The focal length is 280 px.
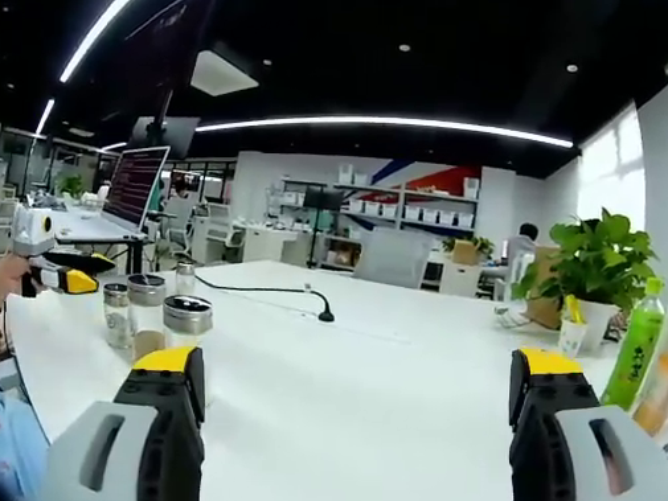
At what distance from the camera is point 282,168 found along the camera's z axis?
5755 mm

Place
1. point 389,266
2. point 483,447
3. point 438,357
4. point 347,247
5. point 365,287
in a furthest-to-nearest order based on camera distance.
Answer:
1. point 347,247
2. point 389,266
3. point 365,287
4. point 438,357
5. point 483,447

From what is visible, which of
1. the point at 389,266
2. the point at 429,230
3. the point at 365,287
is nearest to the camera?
the point at 365,287

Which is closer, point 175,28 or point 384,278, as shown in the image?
point 175,28

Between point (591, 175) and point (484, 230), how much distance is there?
233.1 cm

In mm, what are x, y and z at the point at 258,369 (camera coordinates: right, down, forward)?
(-112, 174, 371)

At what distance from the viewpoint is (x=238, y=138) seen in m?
5.32

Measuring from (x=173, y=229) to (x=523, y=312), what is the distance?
2878mm

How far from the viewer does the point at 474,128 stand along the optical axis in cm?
296.9

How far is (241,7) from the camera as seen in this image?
1.58 m

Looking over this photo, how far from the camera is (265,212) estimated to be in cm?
570.2

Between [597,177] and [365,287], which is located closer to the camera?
[365,287]

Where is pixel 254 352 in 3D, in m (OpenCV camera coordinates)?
(-0.131, 0.167, 0.424)

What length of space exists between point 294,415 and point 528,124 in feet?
13.72

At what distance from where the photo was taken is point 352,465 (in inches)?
8.19

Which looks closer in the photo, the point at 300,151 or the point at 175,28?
the point at 175,28

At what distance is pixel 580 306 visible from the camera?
1.461ft

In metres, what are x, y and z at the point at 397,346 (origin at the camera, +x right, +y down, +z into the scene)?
(0.122, 0.194, 0.522)

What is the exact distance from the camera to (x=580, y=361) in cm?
39.4

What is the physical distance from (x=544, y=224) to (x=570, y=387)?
555.4 cm

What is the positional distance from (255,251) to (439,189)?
137.59 inches

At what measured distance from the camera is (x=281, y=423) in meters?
0.26

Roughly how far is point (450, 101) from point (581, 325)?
3.36 metres
